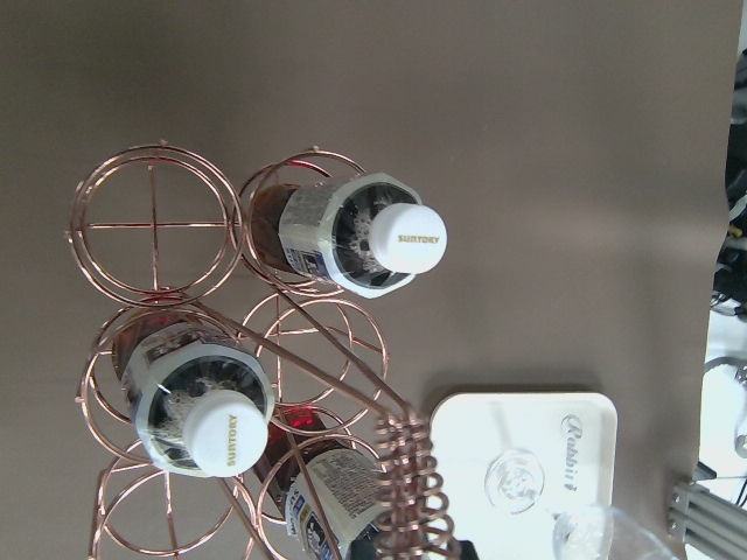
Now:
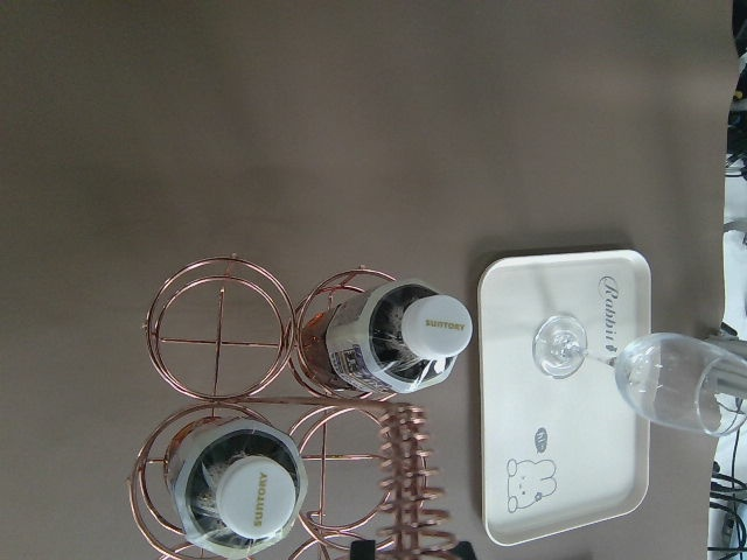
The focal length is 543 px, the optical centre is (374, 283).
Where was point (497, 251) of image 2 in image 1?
[456, 384]
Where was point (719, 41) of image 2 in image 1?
[713, 189]
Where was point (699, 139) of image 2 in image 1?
[683, 285]
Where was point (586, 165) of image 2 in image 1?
[558, 304]
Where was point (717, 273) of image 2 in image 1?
[691, 420]
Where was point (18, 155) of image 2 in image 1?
out of view
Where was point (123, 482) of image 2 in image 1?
out of view
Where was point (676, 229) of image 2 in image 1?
[650, 373]
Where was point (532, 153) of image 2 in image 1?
[503, 290]
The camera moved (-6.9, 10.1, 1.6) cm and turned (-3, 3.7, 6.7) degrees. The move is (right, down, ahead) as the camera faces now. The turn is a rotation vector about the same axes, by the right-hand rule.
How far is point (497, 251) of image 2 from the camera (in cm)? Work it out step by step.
Same point in image 1: (456, 384)
Lens distortion: small
With the camera's turn undone = (456, 384) rotated by (3, -3.7, -6.7) degrees = (429, 346)
Disparity in y = 346 - 251 = 95 px
Pixels from centre = 346 - 283 = 63 px
Depth = (focal length * move down - pixels from centre * move ahead) / disparity = (543 * 10.1 - 63 * 1.6) / 95 = (5484.3 - 100.8) / 95 = 5383.5 / 95 = 56.7 cm
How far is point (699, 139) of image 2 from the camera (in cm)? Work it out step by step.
Same point in image 1: (683, 285)
Lens distortion: small
With the camera's turn undone = (683, 285) rotated by (3, -3.7, -6.7) degrees = (636, 224)
Disparity in y = 224 - 139 = 85 px
Pixels from centre = 224 - 283 = -59 px
Depth = (focal length * move down - pixels from centre * move ahead) / disparity = (543 * 10.1 - (-59) * 1.6) / 85 = (5484.3 - (-94.4)) / 85 = 5578.7 / 85 = 65.6 cm
